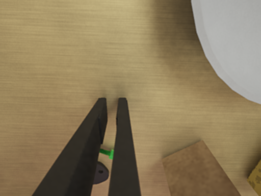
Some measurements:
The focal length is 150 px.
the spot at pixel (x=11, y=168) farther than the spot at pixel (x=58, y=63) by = 3 cm
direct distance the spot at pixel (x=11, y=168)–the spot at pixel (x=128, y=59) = 13 cm
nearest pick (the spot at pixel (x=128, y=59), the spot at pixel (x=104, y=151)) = The spot at pixel (x=128, y=59)
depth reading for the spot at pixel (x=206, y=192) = 8 cm
